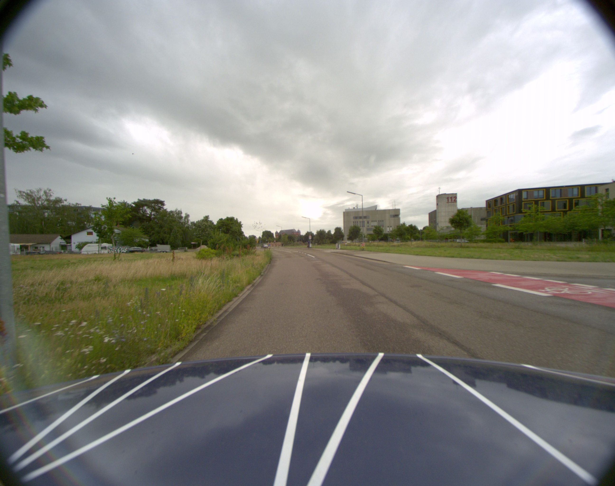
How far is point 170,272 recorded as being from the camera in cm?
946

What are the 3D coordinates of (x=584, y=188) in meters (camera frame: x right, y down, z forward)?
(76.43, -15.78, 59.91)

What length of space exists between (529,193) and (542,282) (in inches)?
3183

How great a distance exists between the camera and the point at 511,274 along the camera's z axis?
9.18 metres

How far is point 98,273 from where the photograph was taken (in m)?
9.58

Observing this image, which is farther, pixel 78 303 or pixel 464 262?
pixel 464 262

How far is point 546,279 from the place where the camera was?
7.91 m

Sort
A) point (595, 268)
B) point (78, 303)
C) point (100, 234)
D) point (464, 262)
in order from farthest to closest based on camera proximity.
point (100, 234)
point (464, 262)
point (595, 268)
point (78, 303)

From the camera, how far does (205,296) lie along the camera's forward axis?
5009 mm

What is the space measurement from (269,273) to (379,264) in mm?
7462

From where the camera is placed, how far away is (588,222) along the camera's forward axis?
22.8 meters

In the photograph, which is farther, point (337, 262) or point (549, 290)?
point (337, 262)

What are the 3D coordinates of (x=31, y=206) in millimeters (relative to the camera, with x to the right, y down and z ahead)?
(-79055, -11143, 61595)

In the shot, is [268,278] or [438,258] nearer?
[268,278]

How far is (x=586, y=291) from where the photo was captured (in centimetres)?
609

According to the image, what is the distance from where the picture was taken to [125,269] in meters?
10.3

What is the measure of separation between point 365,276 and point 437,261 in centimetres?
722

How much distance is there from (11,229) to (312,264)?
98.3m

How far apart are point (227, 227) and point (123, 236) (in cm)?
2392

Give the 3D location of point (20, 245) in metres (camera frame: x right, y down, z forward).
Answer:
(-57.15, -0.06, 42.81)

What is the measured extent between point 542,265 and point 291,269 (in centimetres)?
1368

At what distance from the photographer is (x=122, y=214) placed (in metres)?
20.1

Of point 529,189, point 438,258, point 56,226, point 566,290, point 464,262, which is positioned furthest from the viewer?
point 56,226
